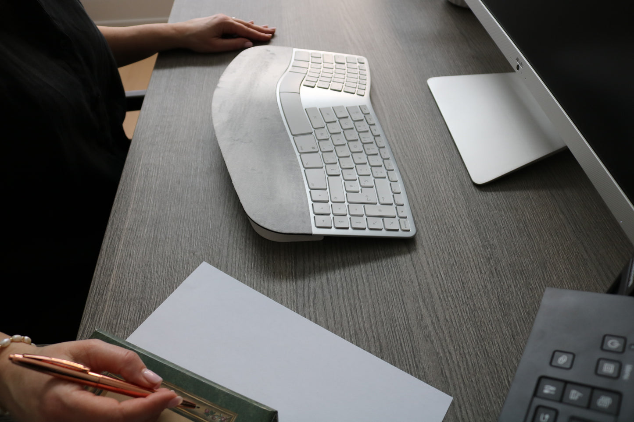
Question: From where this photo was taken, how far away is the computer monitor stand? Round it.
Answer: approximately 86 centimetres

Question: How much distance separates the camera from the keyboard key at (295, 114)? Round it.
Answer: approximately 83 centimetres

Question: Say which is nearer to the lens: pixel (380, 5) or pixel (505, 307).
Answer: pixel (505, 307)

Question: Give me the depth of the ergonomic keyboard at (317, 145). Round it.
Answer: approximately 79 centimetres

